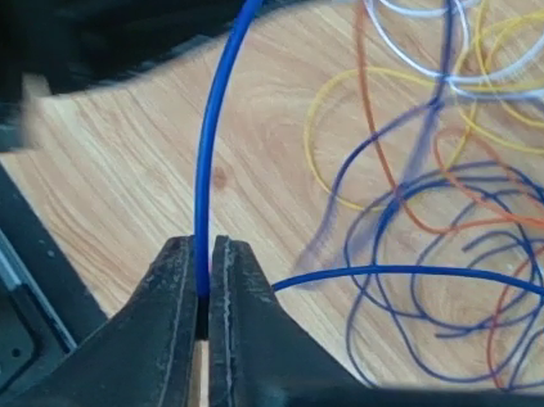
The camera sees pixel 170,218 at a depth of 54.0 centimeters.
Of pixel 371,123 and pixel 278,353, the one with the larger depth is pixel 371,123.
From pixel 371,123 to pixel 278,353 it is 42.1 centimeters.
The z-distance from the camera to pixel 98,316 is 54.8 centimeters.
